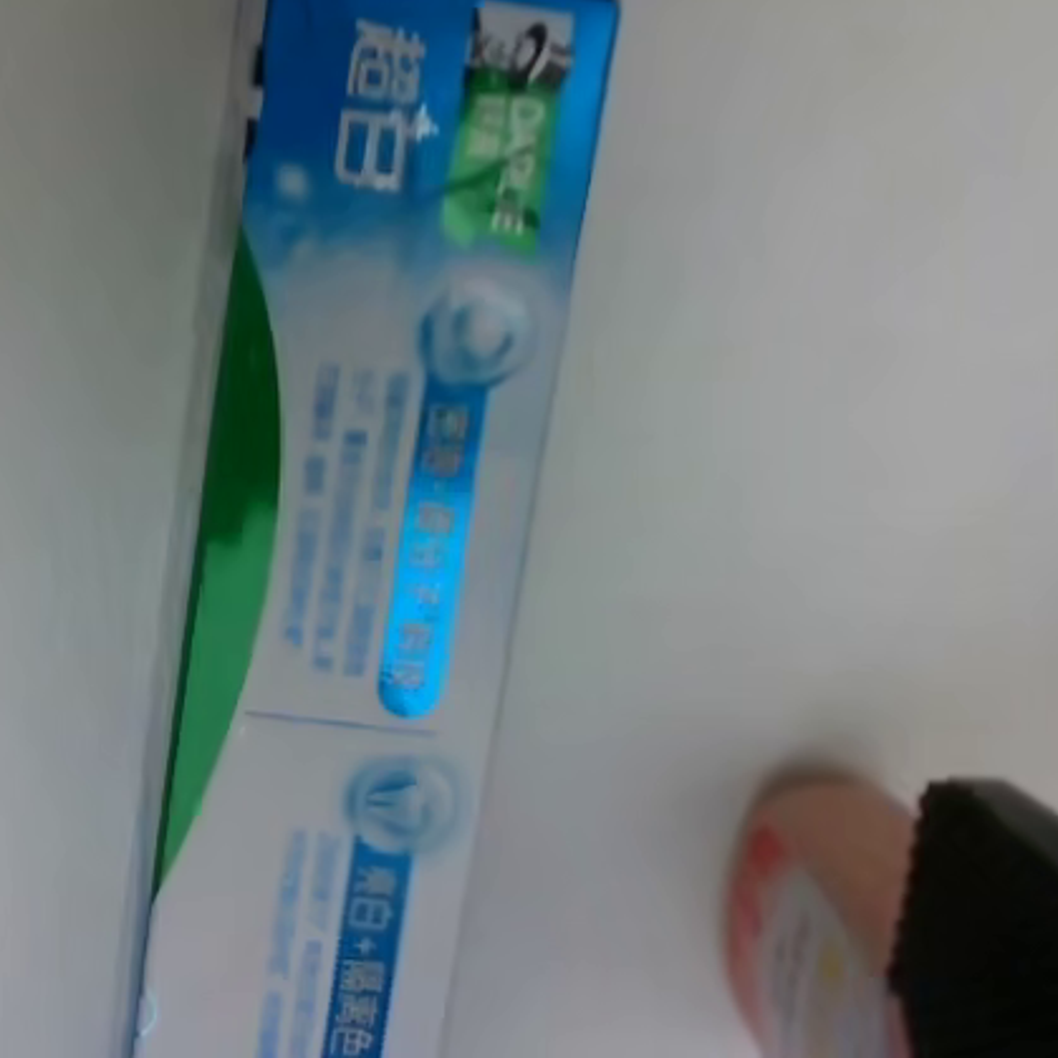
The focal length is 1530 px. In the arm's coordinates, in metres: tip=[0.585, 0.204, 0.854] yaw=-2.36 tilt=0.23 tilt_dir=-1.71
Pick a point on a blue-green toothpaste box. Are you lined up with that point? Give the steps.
Blue-green toothpaste box: pixel (390, 501)
Spot straight below the gripper: (279, 514)
Error right in the image ~ 0.016 m
Error up in the image ~ 0.001 m
Image right, in the arm's axes = (cos(yaw), sin(yaw)) = (cos(-2.36), sin(-2.36)) = (-0.710, -0.704)
Image up, in the arm's axes = (-sin(yaw), cos(yaw)) = (0.704, -0.710)
Move = error right * image right + error up * image up = 0.016 * (-0.710, -0.704) + 0.001 * (0.704, -0.710) = (-0.011, -0.012) m
Goal = tip + move = (0.585, 0.204) + (-0.011, -0.012) = (0.574, 0.192) m
Distance to move = sqrt((-0.011)**2 + (-0.012)**2) = 0.016 m
Lined up (within 0.02 m)? 0.016 < 0.02, so yes
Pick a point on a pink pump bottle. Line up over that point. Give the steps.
Pink pump bottle: pixel (806, 907)
Spot straight below the gripper: (279, 514)
Error right in the image ~ 0.084 m
Error up in the image ~ -0.074 m
Image right, in the arm's axes = (cos(yaw), sin(yaw)) = (cos(-2.36), sin(-2.36)) = (-0.710, -0.704)
Image up, in the arm's axes = (-sin(yaw), cos(yaw)) = (0.704, -0.710)
Move = error right * image right + error up * image up = 0.084 * (-0.710, -0.704) + (-0.074) * (0.704, -0.710) = (-0.112, -0.007) m
Goal = tip + move = (0.585, 0.204) + (-0.112, -0.007) = (0.473, 0.197) m
Distance to move = sqrt((-0.112)**2 + (-0.007)**2) = 0.112 m
Lined up before moving (within 0.02 m)? 0.112 >= 0.02, so no
